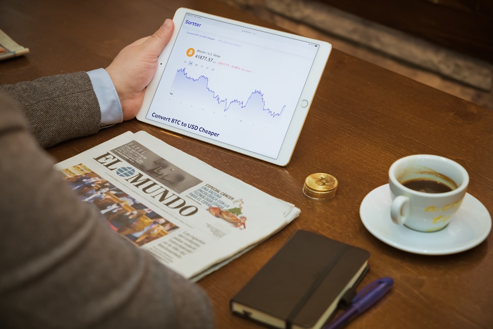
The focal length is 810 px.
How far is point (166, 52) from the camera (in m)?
1.181
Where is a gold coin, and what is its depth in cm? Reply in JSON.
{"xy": [320, 186], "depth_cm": 102.4}
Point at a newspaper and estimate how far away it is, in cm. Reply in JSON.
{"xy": [175, 202], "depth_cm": 99.7}
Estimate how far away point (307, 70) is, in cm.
109.2
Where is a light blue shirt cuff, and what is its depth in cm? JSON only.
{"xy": [106, 97], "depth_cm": 115.4}
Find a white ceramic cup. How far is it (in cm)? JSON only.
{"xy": [425, 201], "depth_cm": 91.3}
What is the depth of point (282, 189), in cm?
103.9
